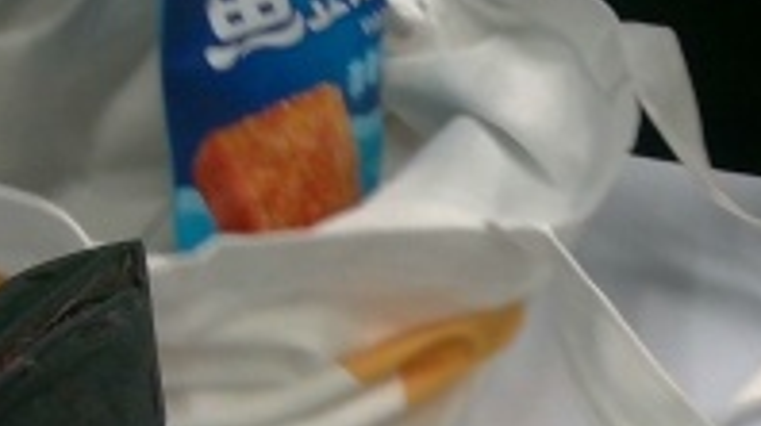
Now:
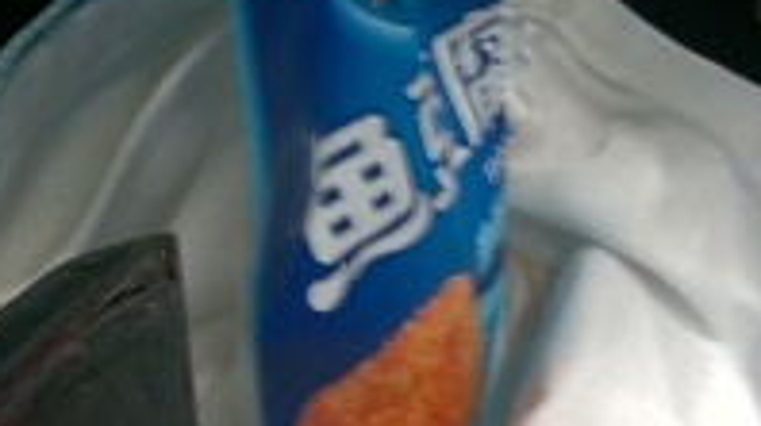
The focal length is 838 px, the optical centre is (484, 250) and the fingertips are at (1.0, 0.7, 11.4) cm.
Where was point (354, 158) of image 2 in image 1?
out of view
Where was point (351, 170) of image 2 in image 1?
out of view
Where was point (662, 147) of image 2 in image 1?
[527, 48]
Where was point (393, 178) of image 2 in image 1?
out of view
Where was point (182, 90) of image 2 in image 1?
out of view
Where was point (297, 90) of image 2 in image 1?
out of view
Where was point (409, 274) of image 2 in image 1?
[287, 68]
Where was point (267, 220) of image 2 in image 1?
out of view
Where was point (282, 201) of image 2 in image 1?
out of view
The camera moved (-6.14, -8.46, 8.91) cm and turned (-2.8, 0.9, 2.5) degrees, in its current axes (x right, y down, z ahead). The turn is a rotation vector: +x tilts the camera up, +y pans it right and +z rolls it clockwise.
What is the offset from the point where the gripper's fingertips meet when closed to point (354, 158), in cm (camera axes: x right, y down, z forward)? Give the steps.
Match in image 1: out of view, so can't triangulate
Depth by eye: about 19.0 cm
Right of the camera = (x - centre x) * depth / focal length = (354 - 484) * 19.0 / 838 = -2.9 cm
Down from the camera = (y - centre y) * depth / focal length = (158 - 250) * 19.0 / 838 = -2.1 cm
Offset = (right, down, depth) - fingertips = (-2.9, -2.1, 19.0) - (1.0, 0.7, 11.4) = (-3.9, -2.8, 7.6) cm
Between the fingers? no
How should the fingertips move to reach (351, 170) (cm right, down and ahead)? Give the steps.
Match in image 1: out of view, so can't triangulate
Depth by eye: about 19.0 cm
Right of the camera = (x - centre x) * depth / focal length = (351 - 484) * 19.0 / 838 = -3.0 cm
Down from the camera = (y - centre y) * depth / focal length = (170 - 250) * 19.0 / 838 = -1.8 cm
Offset = (right, down, depth) - fingertips = (-3.0, -1.8, 19.0) - (1.0, 0.7, 11.4) = (-4.0, -2.5, 7.6) cm
Between the fingers? no
